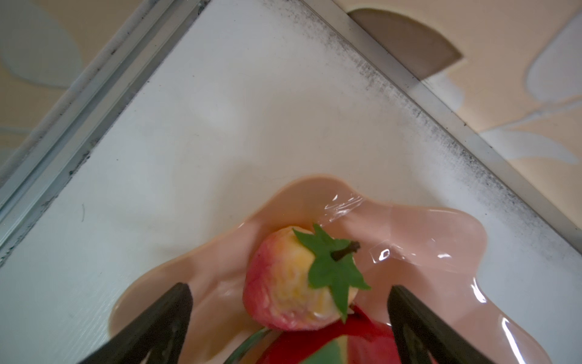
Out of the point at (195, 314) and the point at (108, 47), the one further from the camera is the point at (108, 47).
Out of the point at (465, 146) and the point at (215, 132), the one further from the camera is the point at (465, 146).
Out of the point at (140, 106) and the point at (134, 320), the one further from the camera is the point at (140, 106).
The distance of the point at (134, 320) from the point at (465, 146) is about 29.1 centimeters.
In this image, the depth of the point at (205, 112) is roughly 15.9 centimeters.
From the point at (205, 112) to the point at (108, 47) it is 13.0 centimeters.
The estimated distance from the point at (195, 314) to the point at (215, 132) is 12.0 centimeters.
